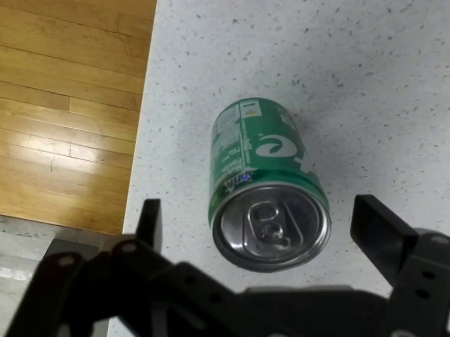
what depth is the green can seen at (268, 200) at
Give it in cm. Roughly 15.4 cm.
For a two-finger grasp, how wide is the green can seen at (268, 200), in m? 0.050 m
